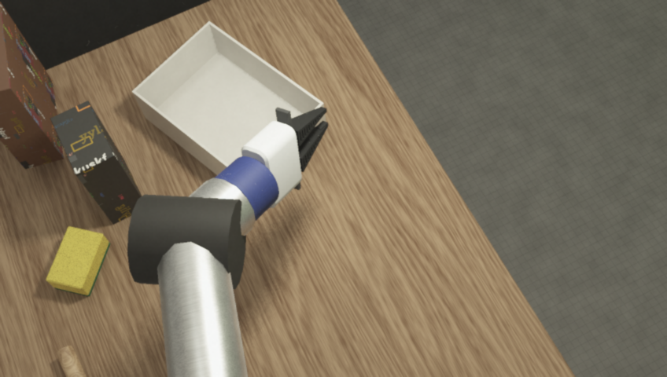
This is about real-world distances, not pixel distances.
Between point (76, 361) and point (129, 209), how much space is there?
241 mm

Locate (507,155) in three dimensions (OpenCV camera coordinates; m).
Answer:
(0.463, -0.089, 2.184)

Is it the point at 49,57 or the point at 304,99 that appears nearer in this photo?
the point at 304,99

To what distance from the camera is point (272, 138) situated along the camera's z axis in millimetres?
974

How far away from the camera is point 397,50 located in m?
2.350

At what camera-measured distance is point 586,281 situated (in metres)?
2.021

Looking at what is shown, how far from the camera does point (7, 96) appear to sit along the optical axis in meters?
1.161

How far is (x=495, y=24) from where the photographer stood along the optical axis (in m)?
2.370

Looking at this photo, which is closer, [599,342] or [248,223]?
[248,223]

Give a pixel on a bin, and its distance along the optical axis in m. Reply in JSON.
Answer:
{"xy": [218, 96], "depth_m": 1.370}

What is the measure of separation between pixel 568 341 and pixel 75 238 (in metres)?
1.227

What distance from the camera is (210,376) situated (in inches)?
29.69

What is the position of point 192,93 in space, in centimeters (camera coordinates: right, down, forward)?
(-23.6, -16.0, 137.6)

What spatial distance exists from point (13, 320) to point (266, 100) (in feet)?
1.698

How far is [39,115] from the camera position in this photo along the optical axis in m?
1.263

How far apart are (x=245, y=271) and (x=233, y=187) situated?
1.102 ft

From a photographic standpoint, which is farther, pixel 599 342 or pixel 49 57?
pixel 599 342

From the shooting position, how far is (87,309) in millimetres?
1224
